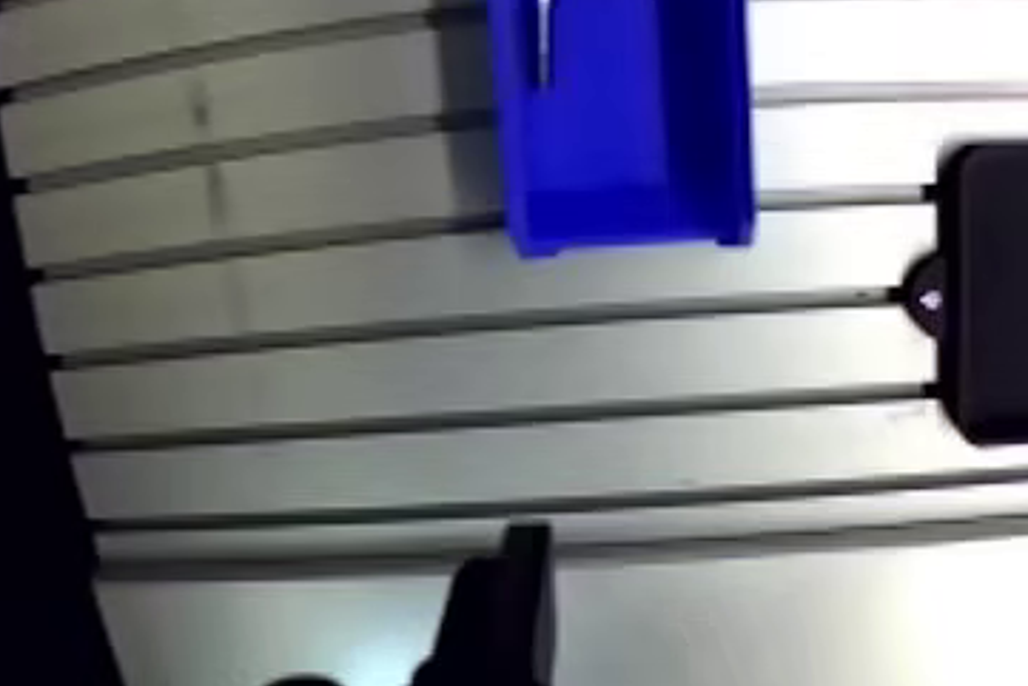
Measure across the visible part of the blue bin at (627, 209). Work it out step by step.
Actual span ≈ 10.1 cm
Edge pixels: (493, 65), (746, 53)
Span in the image = √((746 - 493)² + (65 - 53)²) = 253 px
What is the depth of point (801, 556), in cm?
56.3
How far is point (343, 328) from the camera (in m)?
0.543
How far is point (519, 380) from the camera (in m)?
0.541
